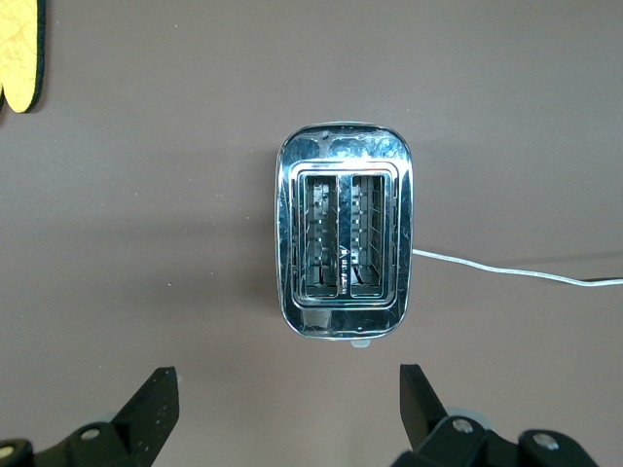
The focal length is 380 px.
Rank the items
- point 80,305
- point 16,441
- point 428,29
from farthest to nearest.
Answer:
point 80,305
point 428,29
point 16,441

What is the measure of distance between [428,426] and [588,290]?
64.6 centimetres

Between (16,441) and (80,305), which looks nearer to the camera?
(16,441)

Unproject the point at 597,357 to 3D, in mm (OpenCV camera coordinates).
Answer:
(477, 207, 628)

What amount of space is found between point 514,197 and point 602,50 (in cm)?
24.6

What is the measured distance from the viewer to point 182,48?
0.565 meters

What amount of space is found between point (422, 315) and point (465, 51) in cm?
41.6

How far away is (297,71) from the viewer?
0.567m

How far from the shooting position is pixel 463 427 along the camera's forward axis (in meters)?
0.103

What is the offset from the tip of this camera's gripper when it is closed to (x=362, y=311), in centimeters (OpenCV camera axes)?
(6.7, 2.9, 27.1)

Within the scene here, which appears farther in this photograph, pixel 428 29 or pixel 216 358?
pixel 216 358

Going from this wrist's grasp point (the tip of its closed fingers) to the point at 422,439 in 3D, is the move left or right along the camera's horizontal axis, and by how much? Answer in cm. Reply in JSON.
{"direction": "right", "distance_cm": 4.7}

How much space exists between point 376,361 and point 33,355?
1.926ft

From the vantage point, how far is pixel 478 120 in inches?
22.59

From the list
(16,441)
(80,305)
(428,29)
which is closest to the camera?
(16,441)

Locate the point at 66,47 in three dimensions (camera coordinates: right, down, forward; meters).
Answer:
(-0.375, -0.286, 0.567)

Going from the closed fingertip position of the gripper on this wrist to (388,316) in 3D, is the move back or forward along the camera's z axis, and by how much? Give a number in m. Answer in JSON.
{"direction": "forward", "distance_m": 0.273}

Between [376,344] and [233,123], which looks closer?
[233,123]

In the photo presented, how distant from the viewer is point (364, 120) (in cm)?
57.7

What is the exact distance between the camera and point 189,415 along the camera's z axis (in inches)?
25.79

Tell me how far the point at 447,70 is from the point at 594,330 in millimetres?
489

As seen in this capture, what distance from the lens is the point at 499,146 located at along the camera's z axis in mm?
579

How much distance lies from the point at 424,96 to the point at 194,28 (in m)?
0.362

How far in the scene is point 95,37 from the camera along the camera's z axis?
0.564 metres

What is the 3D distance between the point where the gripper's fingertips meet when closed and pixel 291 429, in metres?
0.568

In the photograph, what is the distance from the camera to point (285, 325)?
628mm

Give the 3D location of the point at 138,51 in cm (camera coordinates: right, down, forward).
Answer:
(-26.5, -27.9, 56.6)
